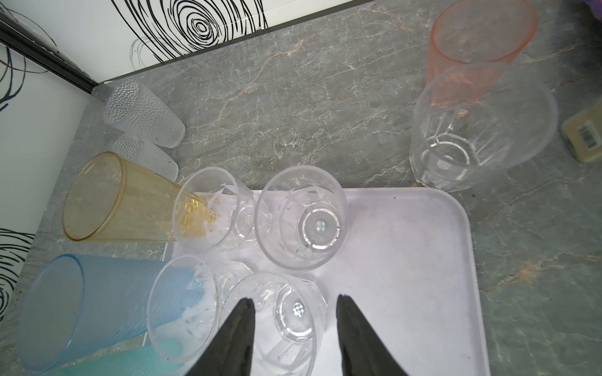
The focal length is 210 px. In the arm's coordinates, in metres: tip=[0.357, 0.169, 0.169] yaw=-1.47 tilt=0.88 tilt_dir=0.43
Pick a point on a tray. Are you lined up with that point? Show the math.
Tray: at (402, 265)
Where the gripper would land if lowered straight down: (344, 283)
Gap right in the image ~ 0.061 m
Gap up in the image ~ 0.017 m
Image right, in the arm's axes = (cos(yaw), sin(yaw)) = (cos(-1.47), sin(-1.47)) = (0.101, -0.995)
Image up, in the arm's axes = (-sin(yaw), cos(yaw)) = (0.995, 0.101)
Move = gap right * image right + gap up * image up = 0.061 * (0.101, -0.995) + 0.017 * (0.995, 0.101) = (0.023, -0.059) m
Target = tip + move = (0.357, 0.169) + (0.023, -0.059) = (0.380, 0.110) m
Length of the move = sqrt(0.023**2 + (-0.059)**2) = 0.063 m
Lined up (within 0.02 m)? 0.063 >= 0.02, so no
